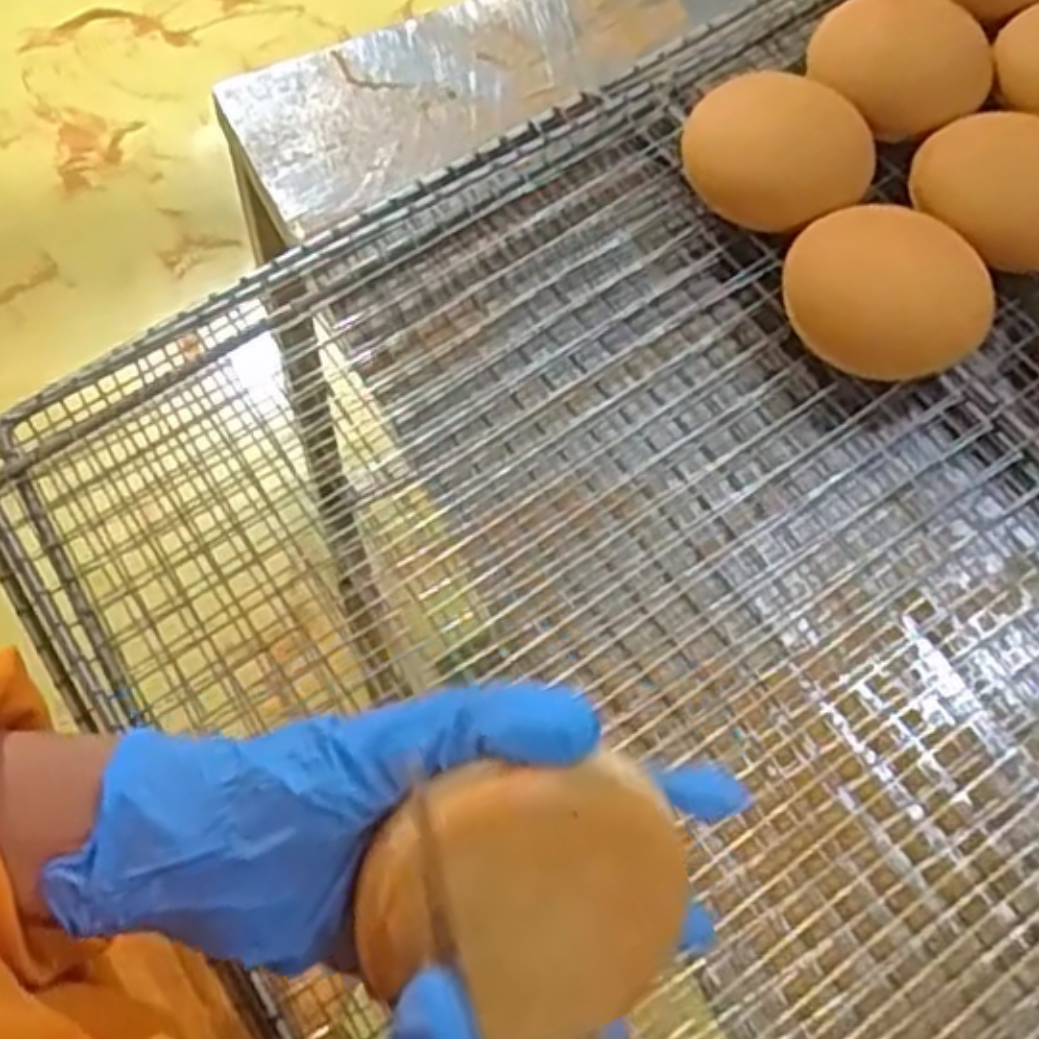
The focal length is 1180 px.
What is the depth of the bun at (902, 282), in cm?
60.3
